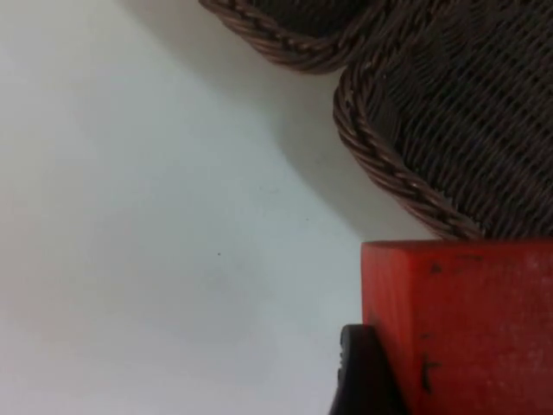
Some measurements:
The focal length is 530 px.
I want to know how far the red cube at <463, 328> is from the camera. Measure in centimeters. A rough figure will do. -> 9 centimeters
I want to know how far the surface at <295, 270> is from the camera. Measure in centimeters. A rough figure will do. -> 31 centimeters
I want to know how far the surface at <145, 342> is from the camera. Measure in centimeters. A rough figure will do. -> 30 centimeters
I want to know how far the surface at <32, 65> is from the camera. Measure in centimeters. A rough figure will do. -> 33 centimeters
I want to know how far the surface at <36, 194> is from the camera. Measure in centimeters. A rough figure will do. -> 31 centimeters
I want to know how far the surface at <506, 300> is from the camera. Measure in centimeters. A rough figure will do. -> 9 centimeters
